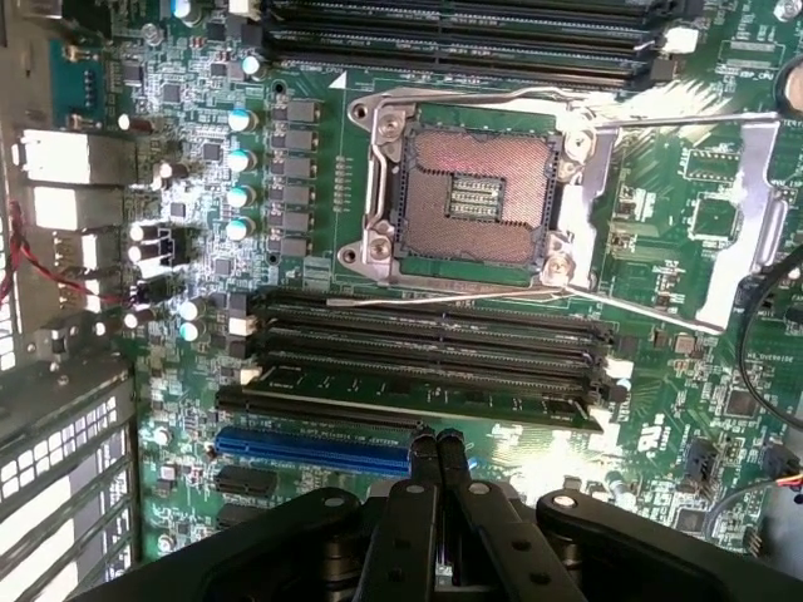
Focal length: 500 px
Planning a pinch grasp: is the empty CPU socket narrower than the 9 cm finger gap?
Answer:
yep
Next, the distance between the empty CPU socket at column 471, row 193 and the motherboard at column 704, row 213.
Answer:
8.8 cm
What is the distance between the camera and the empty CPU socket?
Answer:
19.0 cm
